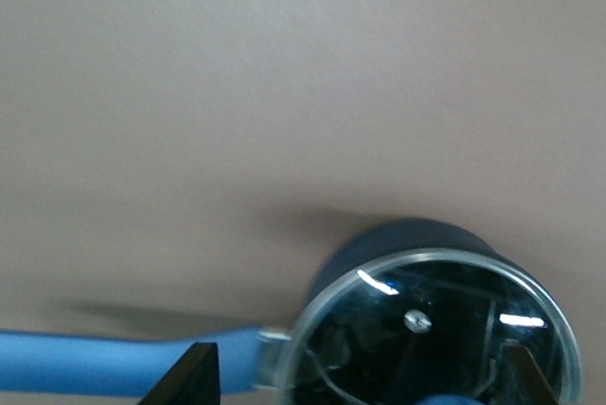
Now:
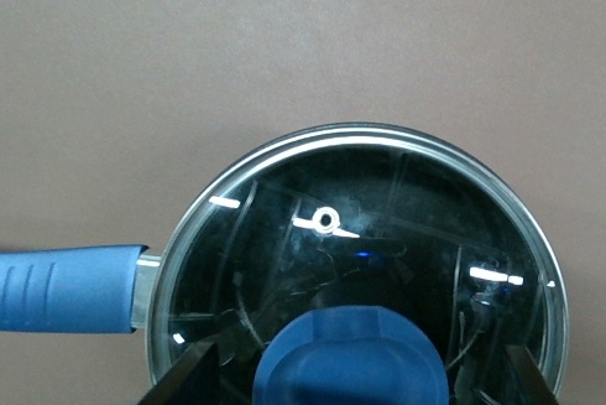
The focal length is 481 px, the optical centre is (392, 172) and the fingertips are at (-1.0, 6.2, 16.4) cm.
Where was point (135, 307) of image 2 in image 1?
[257, 373]
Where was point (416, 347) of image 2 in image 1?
out of view
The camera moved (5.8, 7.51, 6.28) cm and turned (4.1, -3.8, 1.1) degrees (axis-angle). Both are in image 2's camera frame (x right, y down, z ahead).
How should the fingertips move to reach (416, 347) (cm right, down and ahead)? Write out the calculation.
Match in image 1: out of view, so can't triangulate
Estimated depth ≈ 14.7 cm
Right of the camera = (x - centre x) · depth / focal length = (416 - 392) · 14.7 / 481 = 0.7 cm
Down from the camera = (y - centre y) · depth / focal length = (347 - 172) · 14.7 / 481 = 5.3 cm
Offset = (right, down, depth) - fingertips = (0.7, 5.3, 14.7) - (-1.0, 6.2, 16.4) = (1.7, -0.9, -1.7) cm
Between the fingers? yes
